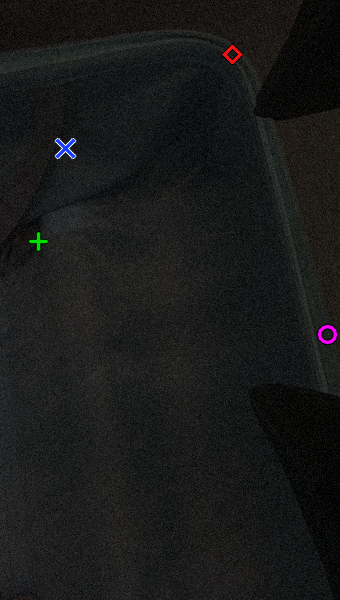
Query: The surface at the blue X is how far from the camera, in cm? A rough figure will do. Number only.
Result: 31
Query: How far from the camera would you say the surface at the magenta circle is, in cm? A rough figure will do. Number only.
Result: 22
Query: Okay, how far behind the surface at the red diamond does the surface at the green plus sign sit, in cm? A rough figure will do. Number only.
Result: 9
